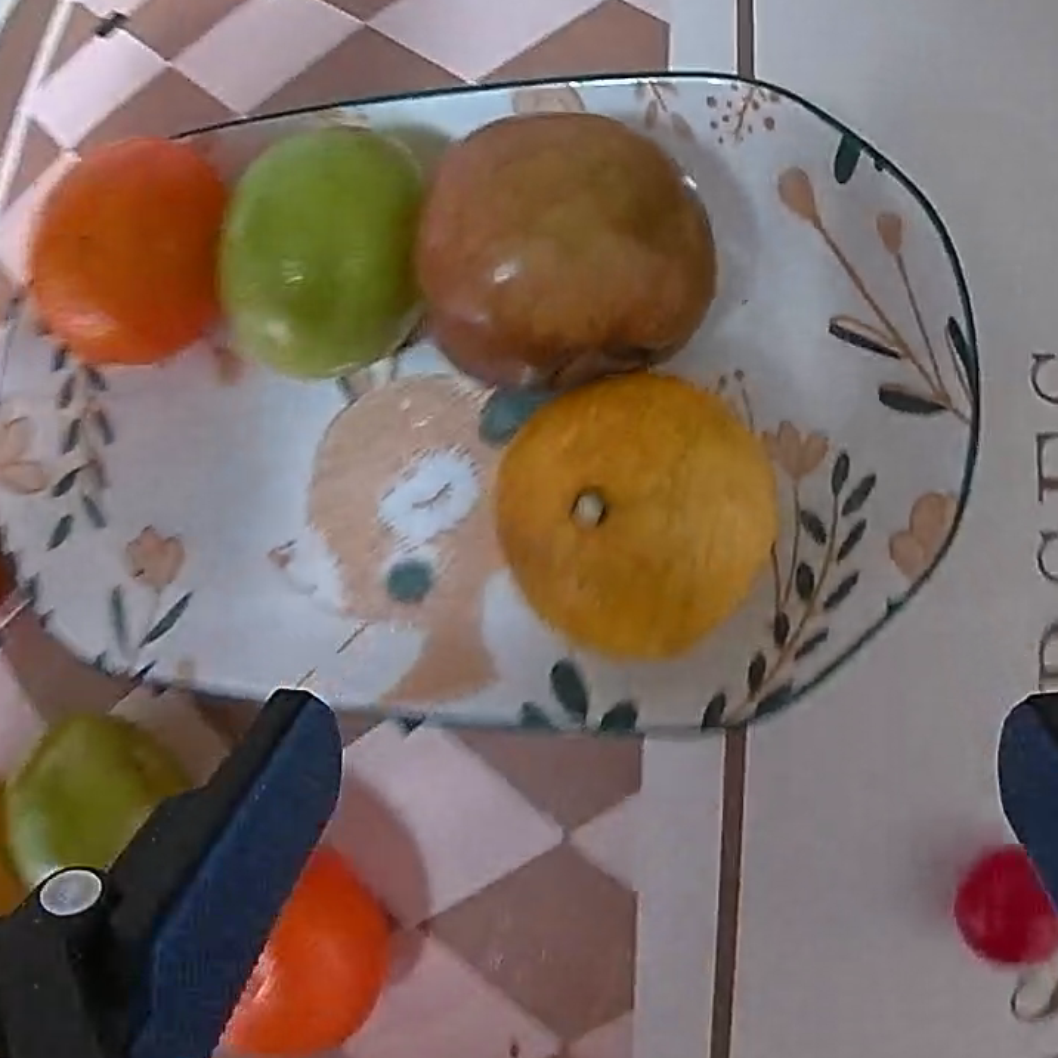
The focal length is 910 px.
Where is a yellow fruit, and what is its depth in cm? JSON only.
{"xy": [636, 498], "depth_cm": 16.2}
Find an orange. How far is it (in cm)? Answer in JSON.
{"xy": [126, 238], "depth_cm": 19.7}
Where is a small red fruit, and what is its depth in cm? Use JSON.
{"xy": [1005, 912], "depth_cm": 17.5}
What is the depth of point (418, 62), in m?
0.26
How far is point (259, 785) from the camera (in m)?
0.09
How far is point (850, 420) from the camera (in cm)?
21.2
